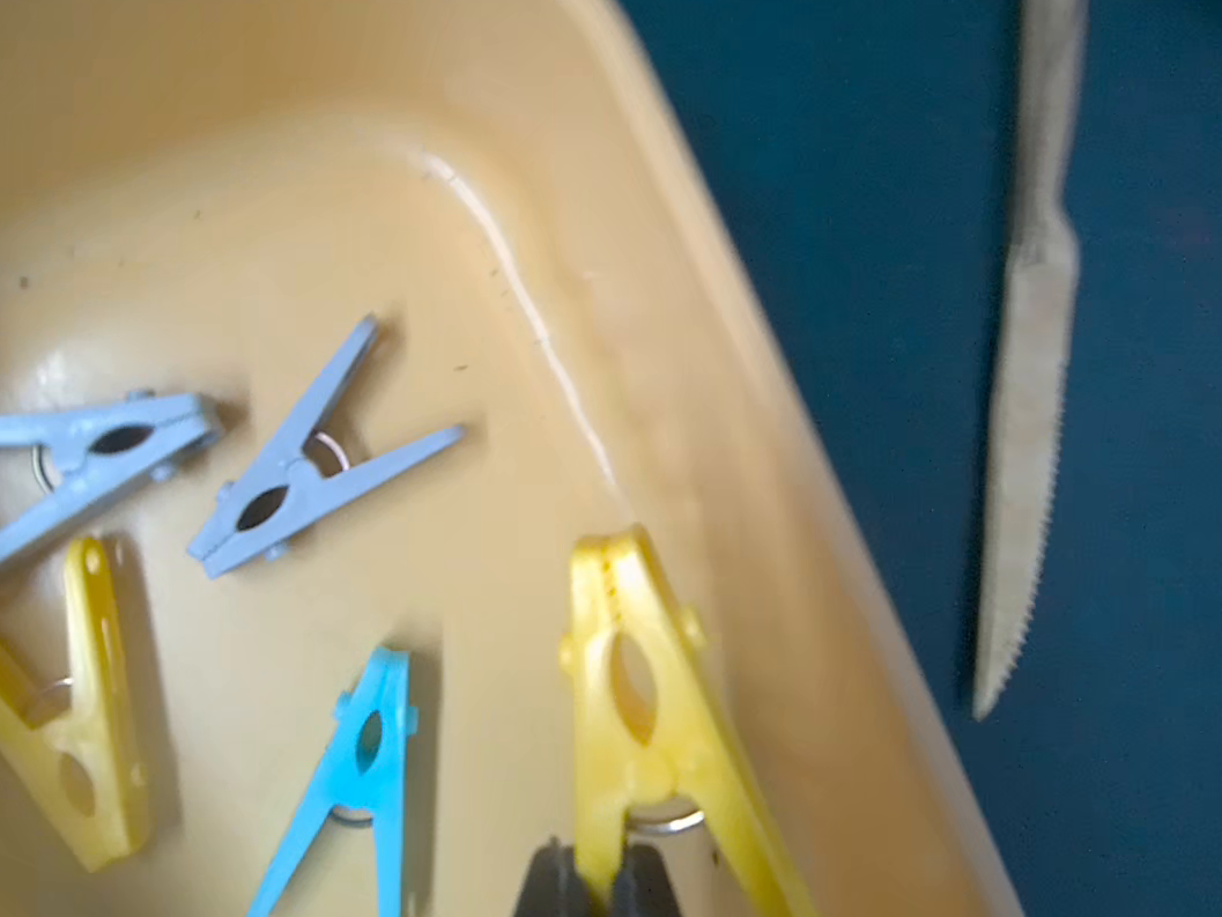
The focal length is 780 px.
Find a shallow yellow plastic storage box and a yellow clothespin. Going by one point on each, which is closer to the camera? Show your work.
Shallow yellow plastic storage box: pixel (50, 140), depth: about 14.1 cm
Yellow clothespin: pixel (659, 752), depth: about 9.1 cm
Compare the depths: 9.1 < 14.1
Answer: yellow clothespin
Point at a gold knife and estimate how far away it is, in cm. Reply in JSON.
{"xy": [1052, 24], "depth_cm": 22.5}
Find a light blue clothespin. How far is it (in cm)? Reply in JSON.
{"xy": [358, 781], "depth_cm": 16.3}
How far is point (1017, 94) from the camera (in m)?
0.225
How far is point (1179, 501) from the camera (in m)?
0.227
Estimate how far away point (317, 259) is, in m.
0.173
